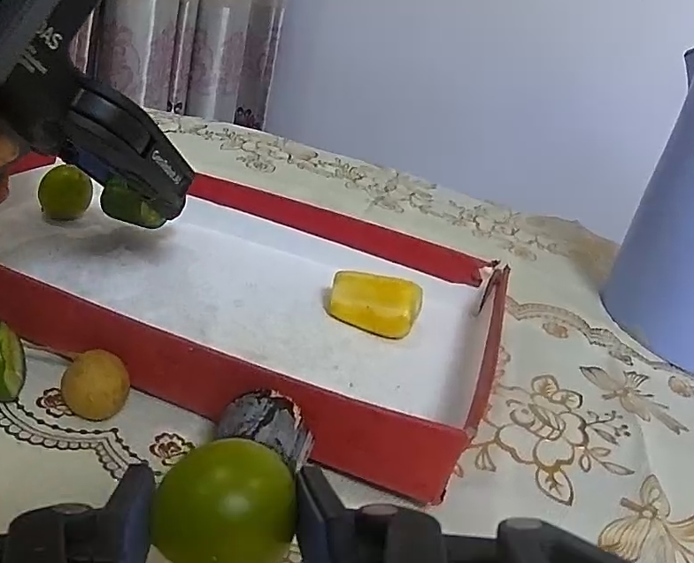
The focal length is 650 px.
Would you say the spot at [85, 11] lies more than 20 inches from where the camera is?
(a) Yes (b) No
b

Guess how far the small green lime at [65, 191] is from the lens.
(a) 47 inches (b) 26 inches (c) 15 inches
c

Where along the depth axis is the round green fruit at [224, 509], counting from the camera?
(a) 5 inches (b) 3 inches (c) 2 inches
a

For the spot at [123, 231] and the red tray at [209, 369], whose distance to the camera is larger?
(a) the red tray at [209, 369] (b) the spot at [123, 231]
b

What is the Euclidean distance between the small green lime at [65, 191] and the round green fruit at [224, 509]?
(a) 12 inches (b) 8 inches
a

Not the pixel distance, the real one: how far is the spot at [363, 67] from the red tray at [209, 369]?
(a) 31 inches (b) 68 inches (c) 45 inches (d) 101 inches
c

